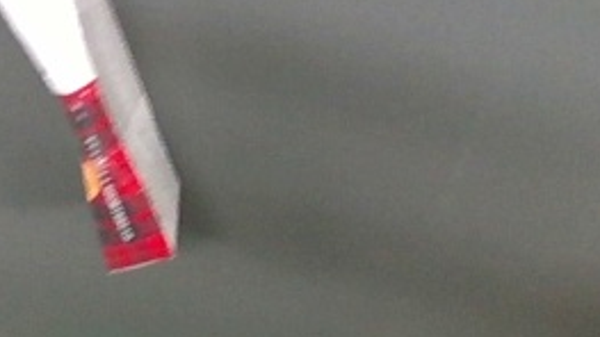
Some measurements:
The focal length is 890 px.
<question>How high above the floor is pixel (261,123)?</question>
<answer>roughly 0.0 inches</answer>
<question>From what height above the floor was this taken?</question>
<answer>roughly 21.8 inches</answer>
